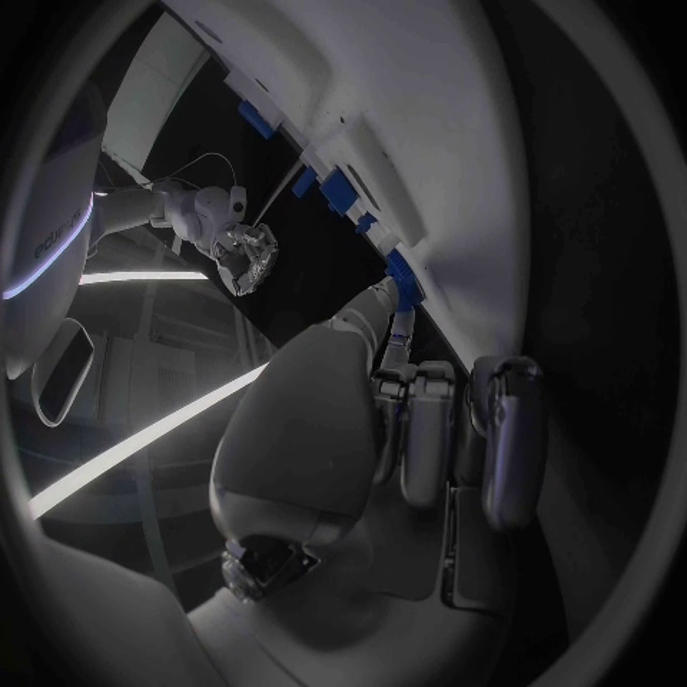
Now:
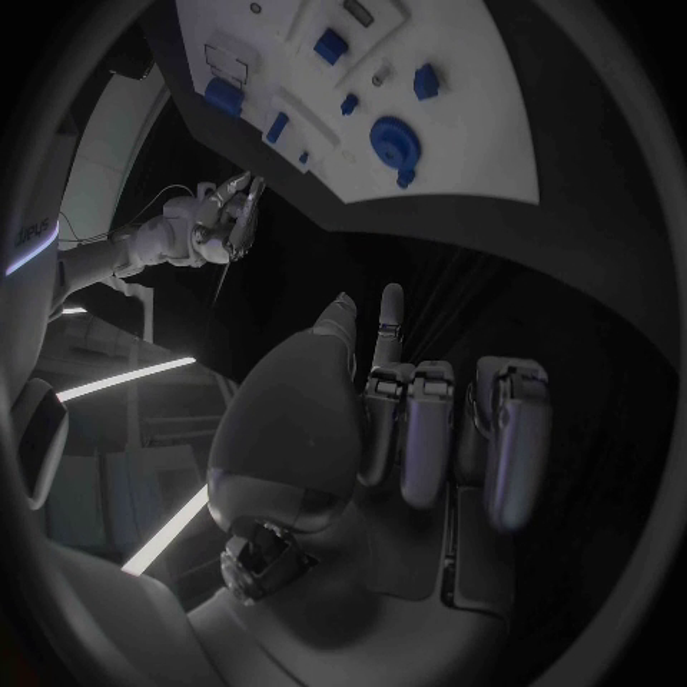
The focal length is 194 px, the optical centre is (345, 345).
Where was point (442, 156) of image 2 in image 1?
[443, 316]
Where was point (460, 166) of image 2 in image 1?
[455, 335]
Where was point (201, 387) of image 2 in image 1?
[217, 301]
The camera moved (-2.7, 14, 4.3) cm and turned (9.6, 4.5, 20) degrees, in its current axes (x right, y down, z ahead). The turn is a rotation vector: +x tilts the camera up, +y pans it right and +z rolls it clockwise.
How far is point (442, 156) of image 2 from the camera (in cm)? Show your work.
Match in image 1: (443, 316)
Lens distortion: too large to triangulate
Estimated depth ≈ 15.5 cm
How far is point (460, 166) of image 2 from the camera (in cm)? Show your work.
Match in image 1: (455, 335)
Lens distortion: too large to triangulate
Estimated depth ≈ 15.1 cm
